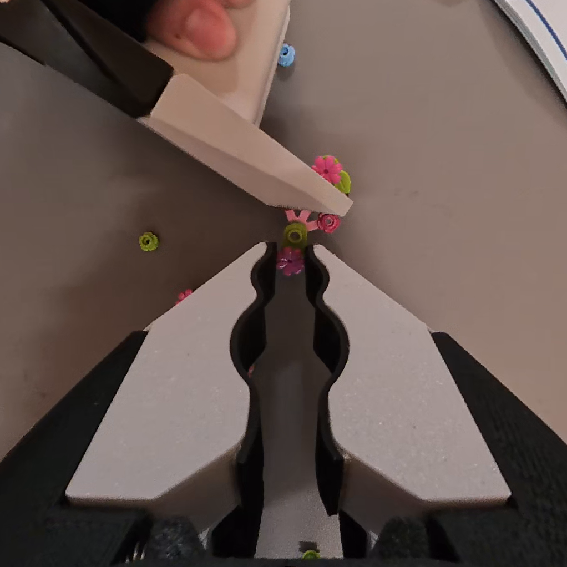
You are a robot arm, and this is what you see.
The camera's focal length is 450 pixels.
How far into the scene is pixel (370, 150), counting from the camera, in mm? Approximately 168 mm.
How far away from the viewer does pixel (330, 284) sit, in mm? Depth: 112 mm.
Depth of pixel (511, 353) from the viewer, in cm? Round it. Looks like 16 cm.
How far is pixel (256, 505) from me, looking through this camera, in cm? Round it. The depth is 17 cm.
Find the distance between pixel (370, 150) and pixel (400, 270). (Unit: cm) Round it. It comes to 5 cm.
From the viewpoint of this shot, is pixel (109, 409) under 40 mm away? Nope.
